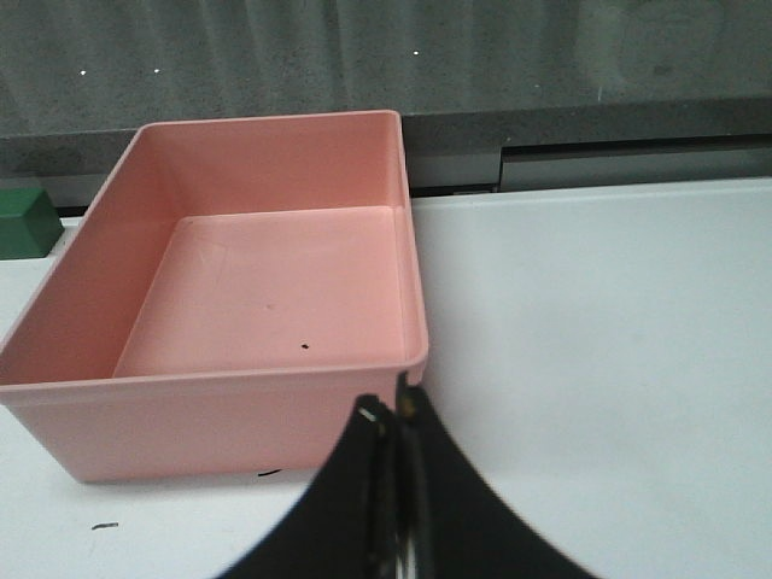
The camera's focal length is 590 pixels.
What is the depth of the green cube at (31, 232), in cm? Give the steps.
Real size ≈ 6.6 cm
Endpoints: (31, 188), (31, 257)
Size in pixels = 257 − 188 = 69 px
Distance = focal length × real size ÷ size in pixels = 590 × 6.6 ÷ 69 = 56.4 cm
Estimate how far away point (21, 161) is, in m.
0.582
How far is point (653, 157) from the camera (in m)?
0.610
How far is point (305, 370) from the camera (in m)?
0.309
